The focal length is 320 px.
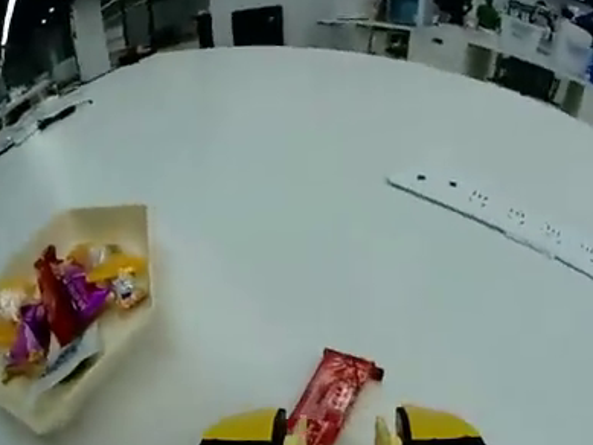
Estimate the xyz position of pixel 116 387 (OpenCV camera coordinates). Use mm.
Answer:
(-124, 101, 168)

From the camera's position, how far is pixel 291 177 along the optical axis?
329mm

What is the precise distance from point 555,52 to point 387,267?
7.380 feet

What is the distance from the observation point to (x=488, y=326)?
177 mm

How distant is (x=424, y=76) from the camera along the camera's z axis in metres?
0.646

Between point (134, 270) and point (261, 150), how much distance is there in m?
0.214

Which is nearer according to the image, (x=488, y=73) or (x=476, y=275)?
(x=476, y=275)

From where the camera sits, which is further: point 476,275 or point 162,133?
point 162,133

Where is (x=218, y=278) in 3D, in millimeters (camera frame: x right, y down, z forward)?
(-59, 40, 233)

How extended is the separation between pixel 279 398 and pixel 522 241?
9.44 inches

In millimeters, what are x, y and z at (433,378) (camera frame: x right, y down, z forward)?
(78, 89, 157)

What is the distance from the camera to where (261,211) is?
29.1 cm

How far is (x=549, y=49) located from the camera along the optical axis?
4.523ft

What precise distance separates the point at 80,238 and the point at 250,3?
293.9 cm

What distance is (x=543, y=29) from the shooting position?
1.299 m

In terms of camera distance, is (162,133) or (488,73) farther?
(488,73)

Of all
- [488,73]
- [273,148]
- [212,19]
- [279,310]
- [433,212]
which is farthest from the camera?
[212,19]

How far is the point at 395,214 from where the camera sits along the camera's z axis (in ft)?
0.896

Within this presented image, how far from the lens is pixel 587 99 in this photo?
1250 mm

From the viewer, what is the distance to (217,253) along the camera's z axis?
0.254 meters

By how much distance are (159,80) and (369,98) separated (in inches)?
26.43

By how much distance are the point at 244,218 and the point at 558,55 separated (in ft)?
7.494

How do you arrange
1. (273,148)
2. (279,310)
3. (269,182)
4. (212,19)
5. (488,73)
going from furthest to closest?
1. (212,19)
2. (488,73)
3. (273,148)
4. (269,182)
5. (279,310)
